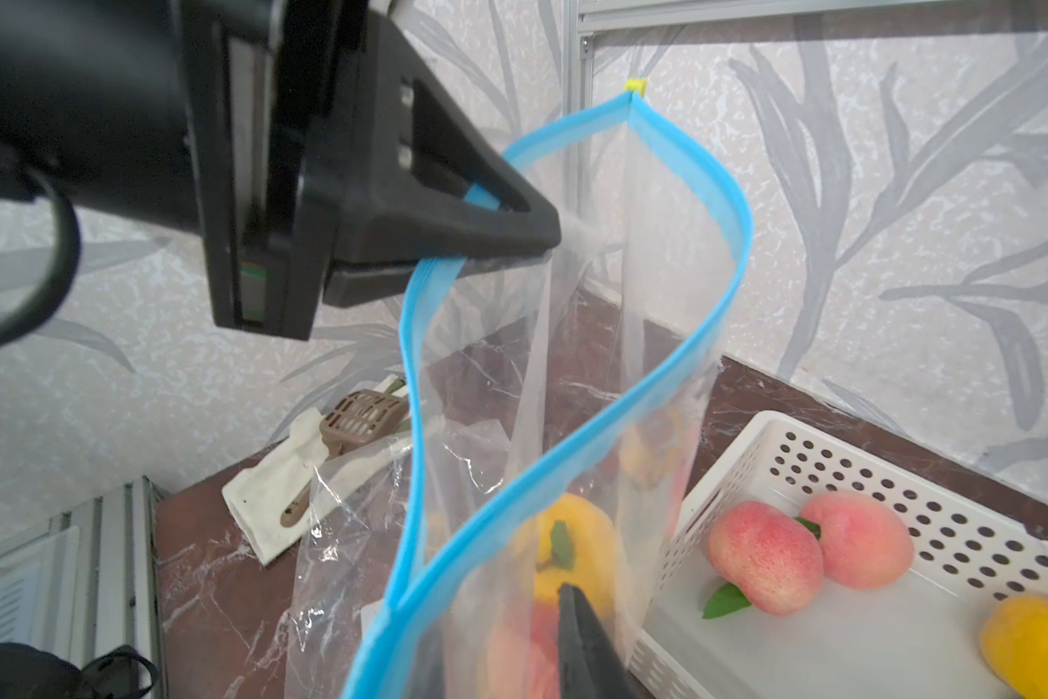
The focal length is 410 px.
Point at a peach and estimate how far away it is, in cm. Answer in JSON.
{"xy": [762, 549], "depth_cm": 31.2}
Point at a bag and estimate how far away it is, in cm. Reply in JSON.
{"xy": [431, 672], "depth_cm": 7.2}
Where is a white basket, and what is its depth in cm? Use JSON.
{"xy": [872, 661], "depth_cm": 30.7}
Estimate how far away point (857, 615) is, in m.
0.331
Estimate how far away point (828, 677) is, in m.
0.303
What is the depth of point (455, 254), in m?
0.120
